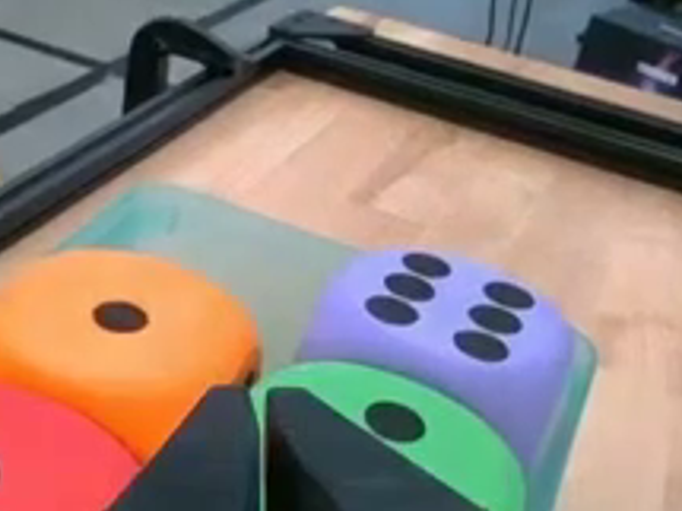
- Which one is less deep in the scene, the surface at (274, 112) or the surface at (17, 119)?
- Looks like the surface at (274, 112).
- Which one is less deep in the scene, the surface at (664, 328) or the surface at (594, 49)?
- Looks like the surface at (664, 328).
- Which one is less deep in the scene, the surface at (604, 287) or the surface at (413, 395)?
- Looks like the surface at (413, 395).
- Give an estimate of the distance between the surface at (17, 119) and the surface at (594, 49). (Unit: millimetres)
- 1934 mm
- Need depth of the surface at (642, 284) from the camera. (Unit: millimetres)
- It's about 575 mm away.
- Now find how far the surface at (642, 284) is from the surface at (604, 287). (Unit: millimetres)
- I get 25 mm.
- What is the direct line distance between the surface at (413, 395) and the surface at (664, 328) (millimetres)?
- Around 272 mm, point to point.
